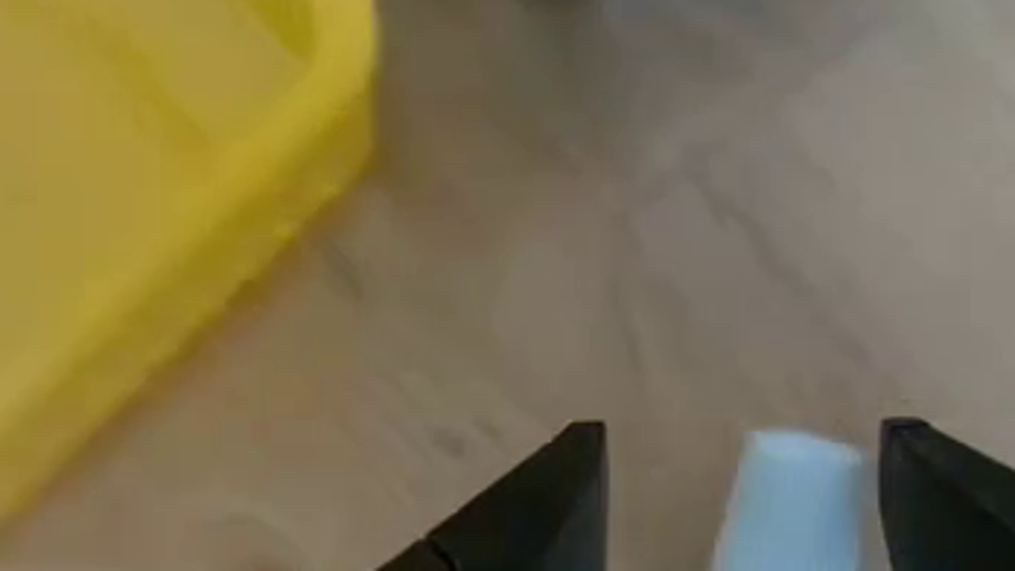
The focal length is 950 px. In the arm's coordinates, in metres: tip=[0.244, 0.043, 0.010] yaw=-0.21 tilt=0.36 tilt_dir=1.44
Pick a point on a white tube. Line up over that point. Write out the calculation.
White tube: at (777, 569)
Going straight down, the gripper lands at: (730, 429)
Gap right in the image: about 0.005 m
Gap up in the image: about -0.015 m
Image right, in the arm's axes = (cos(yaw), sin(yaw)) = (cos(-0.21), sin(-0.21)) = (0.978, -0.208)
Image up, in the arm's axes = (-sin(yaw), cos(yaw)) = (0.208, 0.978)
Move = gap right * image right + gap up * image up = 0.005 * (0.978, -0.208) + (-0.015) * (0.208, 0.978) = (0.002, -0.016) m
Goal = tip + move = (0.244, 0.043) + (0.002, -0.016) = (0.246, 0.027) m
Distance to move = sqrt(0.002^2 + (-0.016)^2) = 0.016 m
Lined up before the move (within 0.02 m)? 0.016 < 0.02, so yes
